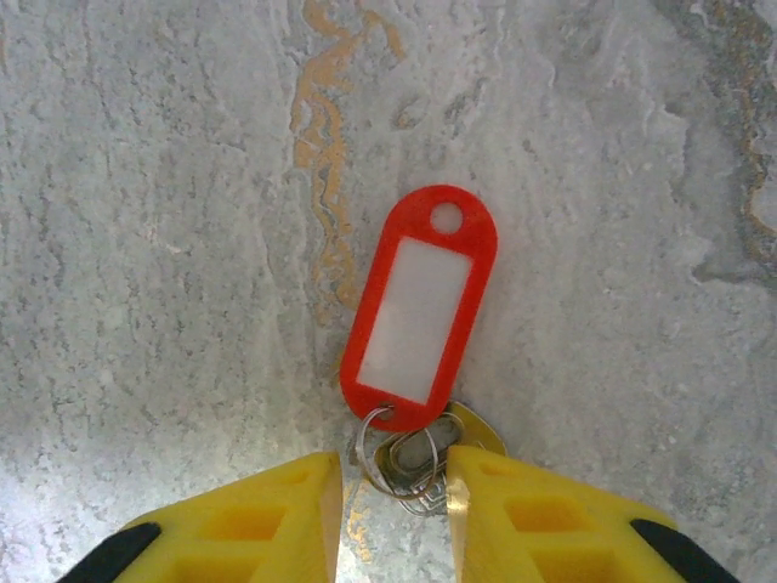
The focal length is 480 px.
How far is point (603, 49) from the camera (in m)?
0.09
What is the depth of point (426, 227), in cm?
9.0
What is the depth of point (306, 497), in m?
0.07
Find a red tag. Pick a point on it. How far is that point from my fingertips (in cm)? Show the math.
Where the fingertips would meet: at (395, 471), depth ≈ 9.3 cm
Red tag: at (435, 255), depth ≈ 9.1 cm
Forward = object depth - fingertip depth = 9.1 - 9.3 = -0.2 cm
Right of the fingertips ≈ 0.8 cm
Down from the fingertips ≈ -4.2 cm
Total distance = √(forward² + right² + down²) = √((-0.2)² + 0.8² + (-4.2)²) = 4.3 cm
